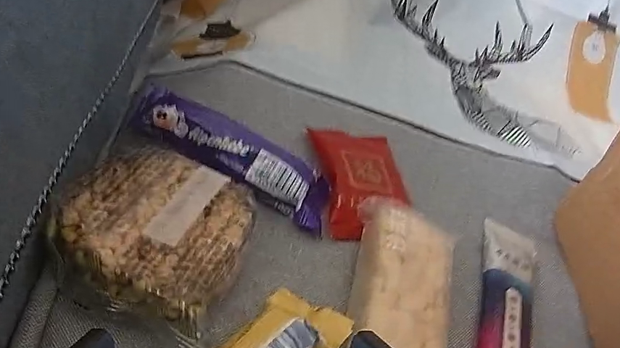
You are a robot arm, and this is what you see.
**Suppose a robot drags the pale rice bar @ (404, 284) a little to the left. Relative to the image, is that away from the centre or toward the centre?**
Toward the centre.

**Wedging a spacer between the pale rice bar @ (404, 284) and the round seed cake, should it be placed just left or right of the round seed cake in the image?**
Right.

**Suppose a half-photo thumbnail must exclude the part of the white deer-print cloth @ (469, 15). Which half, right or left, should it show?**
Left.

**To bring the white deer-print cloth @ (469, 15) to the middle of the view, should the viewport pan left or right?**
Right.

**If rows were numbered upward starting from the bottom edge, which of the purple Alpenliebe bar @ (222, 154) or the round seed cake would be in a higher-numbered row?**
The purple Alpenliebe bar.

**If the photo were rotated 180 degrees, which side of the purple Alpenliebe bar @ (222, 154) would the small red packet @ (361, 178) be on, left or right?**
Left.

